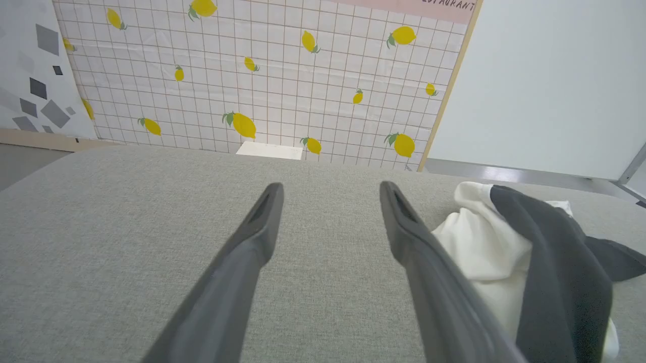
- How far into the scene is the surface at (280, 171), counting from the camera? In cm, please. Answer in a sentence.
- The camera is 36.8 cm from the surface at (280, 171).
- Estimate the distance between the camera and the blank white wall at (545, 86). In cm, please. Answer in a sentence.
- I'd say 97.8 cm.
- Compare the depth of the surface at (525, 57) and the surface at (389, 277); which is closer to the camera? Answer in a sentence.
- I'd say the surface at (389, 277).
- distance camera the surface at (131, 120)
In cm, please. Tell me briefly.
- Somewhere near 88.5 cm.
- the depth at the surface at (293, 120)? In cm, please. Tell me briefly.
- Maybe 87.7 cm.
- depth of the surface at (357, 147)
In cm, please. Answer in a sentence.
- The depth is 92.8 cm.
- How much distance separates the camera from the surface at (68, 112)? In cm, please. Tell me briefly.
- About 86.8 cm.
